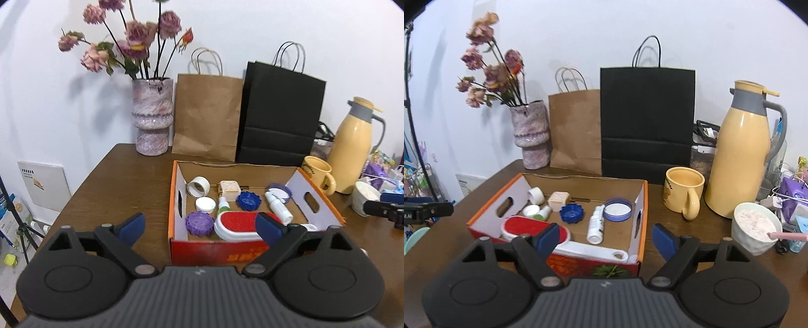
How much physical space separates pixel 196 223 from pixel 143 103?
0.359 meters

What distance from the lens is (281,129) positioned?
540mm

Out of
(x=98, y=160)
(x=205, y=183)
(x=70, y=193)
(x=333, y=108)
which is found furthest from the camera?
(x=70, y=193)

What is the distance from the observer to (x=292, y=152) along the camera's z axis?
0.572 m

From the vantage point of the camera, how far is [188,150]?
0.614m

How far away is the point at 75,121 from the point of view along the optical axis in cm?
63.7

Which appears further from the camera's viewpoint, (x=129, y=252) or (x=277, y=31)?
(x=277, y=31)

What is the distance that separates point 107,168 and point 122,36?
0.446 metres

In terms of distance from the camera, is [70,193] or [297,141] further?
[70,193]

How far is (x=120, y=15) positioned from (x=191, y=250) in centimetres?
71.0

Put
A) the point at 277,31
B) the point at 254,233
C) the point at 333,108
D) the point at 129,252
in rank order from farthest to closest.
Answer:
the point at 333,108
the point at 277,31
the point at 254,233
the point at 129,252

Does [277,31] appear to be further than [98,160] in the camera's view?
No

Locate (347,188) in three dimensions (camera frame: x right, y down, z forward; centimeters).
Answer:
(48.7, 6.7, 48.1)

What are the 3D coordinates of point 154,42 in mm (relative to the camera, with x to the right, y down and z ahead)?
(-151, -408, 502)

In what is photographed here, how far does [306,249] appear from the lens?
8.1cm

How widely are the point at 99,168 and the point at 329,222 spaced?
1.990 feet

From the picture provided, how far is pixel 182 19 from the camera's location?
1.535 ft

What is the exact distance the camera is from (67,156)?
71.6 centimetres

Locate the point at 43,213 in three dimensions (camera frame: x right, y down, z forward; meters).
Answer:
(-1.057, 0.301, 0.910)

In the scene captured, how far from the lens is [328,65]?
0.515 m

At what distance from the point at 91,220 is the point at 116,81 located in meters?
0.487

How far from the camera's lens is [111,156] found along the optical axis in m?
0.564

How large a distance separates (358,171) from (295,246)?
1.994 feet
